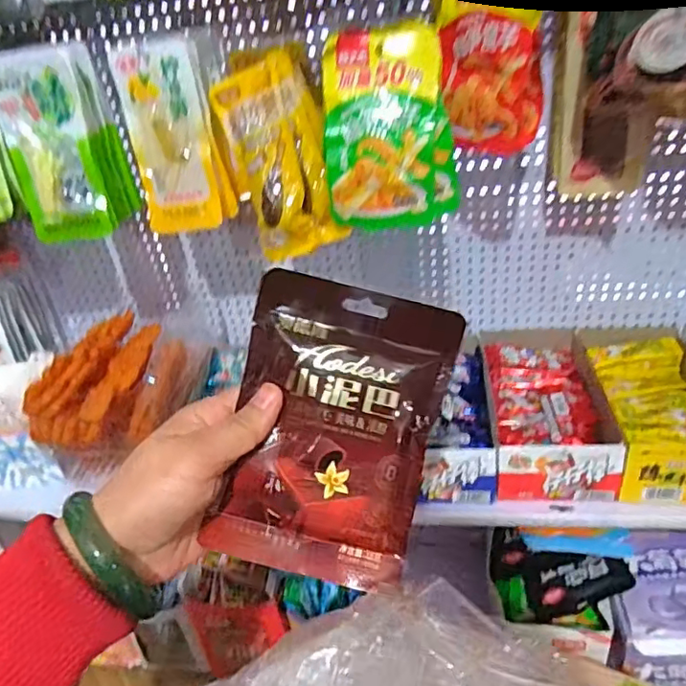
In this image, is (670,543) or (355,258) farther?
(355,258)

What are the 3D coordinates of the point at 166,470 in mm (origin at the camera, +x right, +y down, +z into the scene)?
(-88, 64, 292)

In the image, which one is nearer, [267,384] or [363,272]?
[267,384]

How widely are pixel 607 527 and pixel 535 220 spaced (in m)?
0.365

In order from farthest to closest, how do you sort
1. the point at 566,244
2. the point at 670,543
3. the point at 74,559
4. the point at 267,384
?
the point at 566,244, the point at 670,543, the point at 267,384, the point at 74,559

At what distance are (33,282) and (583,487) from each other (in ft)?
2.455

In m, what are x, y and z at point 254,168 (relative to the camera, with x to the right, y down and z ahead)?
(-0.083, -0.163, 0.557)

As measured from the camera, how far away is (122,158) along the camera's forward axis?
0.640 metres

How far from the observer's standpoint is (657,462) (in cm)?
57.0

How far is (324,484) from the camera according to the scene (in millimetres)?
318

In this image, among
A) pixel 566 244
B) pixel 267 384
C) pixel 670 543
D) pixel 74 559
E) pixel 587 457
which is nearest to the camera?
pixel 74 559

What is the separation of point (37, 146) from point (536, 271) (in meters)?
0.591

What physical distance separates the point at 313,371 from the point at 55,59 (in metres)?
0.435

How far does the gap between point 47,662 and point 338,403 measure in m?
0.184

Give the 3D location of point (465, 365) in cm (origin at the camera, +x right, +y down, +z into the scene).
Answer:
(15.6, 2.9, 75.8)

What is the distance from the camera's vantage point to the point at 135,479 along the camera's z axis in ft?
0.955

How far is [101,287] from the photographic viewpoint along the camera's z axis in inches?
33.92

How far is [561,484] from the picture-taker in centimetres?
59.7

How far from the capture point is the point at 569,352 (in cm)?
75.9

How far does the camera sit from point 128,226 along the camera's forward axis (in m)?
0.821

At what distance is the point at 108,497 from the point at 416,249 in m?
0.575

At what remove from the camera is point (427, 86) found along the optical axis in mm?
516

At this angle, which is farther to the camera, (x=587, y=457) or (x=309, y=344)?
(x=587, y=457)
